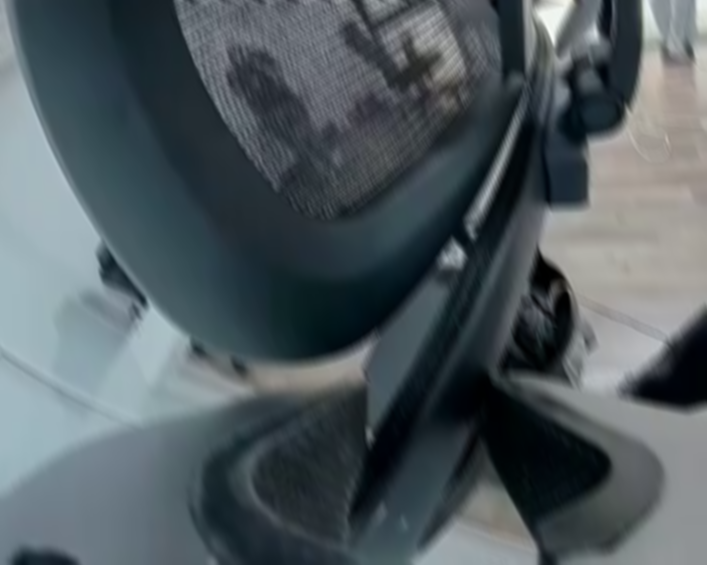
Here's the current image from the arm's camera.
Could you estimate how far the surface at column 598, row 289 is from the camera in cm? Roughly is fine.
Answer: 92 centimeters
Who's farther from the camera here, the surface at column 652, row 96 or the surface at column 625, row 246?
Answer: the surface at column 652, row 96
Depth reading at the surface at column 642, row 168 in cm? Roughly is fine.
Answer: 97 centimeters
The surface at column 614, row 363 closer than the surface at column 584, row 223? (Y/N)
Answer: Y
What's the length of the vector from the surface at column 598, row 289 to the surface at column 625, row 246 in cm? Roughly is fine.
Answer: 25 centimeters
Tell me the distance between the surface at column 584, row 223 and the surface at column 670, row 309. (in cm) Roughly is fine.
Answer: 54 centimeters
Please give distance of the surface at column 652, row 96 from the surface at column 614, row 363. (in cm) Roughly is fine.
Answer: 179 centimeters
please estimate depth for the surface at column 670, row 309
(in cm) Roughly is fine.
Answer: 71 centimeters
